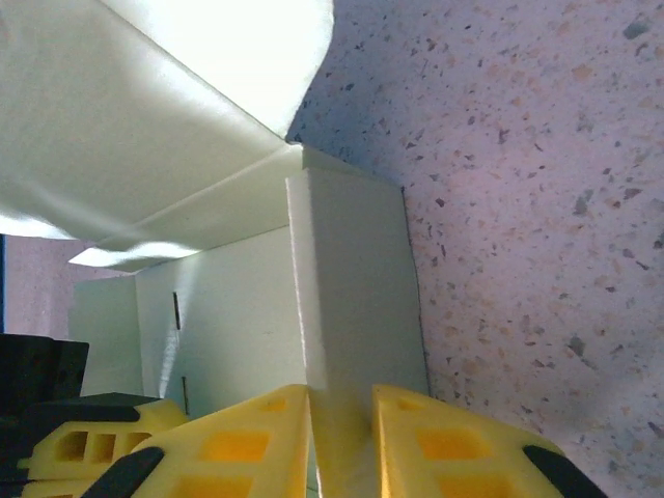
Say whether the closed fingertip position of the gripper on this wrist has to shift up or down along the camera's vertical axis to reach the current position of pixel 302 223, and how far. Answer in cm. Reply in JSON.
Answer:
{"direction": "up", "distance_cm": 4.1}

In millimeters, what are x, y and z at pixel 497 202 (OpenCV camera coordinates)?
(42, -13, 103)

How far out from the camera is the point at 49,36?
67 millimetres

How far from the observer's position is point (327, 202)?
97mm

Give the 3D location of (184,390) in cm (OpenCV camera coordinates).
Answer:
(-8.0, 7.3, 21.5)

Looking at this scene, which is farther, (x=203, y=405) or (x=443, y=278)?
(x=203, y=405)

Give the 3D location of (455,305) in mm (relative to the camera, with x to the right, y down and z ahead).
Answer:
(33, 14, 111)

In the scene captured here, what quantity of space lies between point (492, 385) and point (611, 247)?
4.4 centimetres

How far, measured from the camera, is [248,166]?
0.108 m

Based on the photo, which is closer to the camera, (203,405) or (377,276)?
(377,276)

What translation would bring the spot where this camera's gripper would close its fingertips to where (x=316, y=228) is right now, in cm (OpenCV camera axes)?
(-0.5, -4.0, 0.1)

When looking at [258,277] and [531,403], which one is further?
[258,277]

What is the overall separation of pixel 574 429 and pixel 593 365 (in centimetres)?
1.6

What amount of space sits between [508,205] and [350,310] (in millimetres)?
47

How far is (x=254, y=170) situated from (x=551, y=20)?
80 millimetres

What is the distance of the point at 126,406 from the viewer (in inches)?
6.40

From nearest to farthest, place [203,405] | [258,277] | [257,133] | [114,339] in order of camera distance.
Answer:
[257,133] < [258,277] < [203,405] < [114,339]

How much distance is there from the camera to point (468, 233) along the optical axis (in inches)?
4.26

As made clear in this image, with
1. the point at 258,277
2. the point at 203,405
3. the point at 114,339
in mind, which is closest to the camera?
the point at 258,277

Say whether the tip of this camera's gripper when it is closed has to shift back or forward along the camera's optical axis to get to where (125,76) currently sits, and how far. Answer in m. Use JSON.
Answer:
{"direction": "back", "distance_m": 0.017}

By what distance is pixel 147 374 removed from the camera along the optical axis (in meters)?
0.247

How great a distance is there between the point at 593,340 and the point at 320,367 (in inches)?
2.40

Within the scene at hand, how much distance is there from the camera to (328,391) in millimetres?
90

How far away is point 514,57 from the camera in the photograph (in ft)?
0.326

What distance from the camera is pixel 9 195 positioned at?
12.1 cm

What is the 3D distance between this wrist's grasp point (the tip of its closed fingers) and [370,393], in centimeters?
1.0

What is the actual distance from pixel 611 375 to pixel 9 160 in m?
0.151
